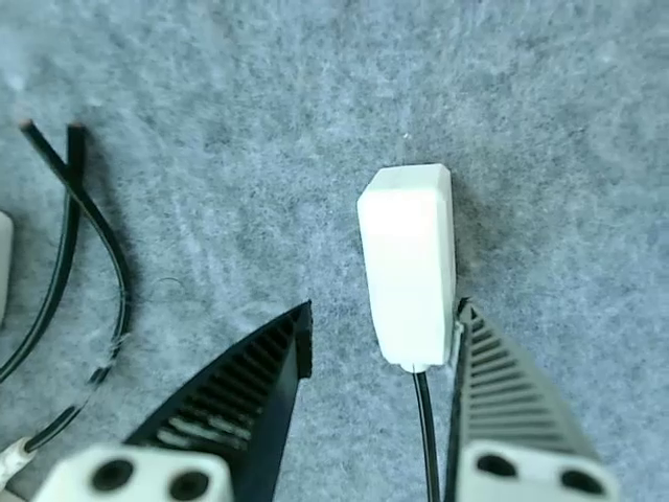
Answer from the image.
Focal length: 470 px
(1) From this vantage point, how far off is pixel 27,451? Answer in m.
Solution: 0.16 meters
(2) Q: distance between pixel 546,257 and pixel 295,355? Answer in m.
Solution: 0.08 meters
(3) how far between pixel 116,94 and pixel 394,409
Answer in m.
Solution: 0.13 meters
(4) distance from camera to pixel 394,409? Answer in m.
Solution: 0.17 meters
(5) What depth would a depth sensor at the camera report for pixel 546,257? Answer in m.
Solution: 0.14 meters
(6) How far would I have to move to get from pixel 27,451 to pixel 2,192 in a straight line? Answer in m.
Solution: 0.09 meters
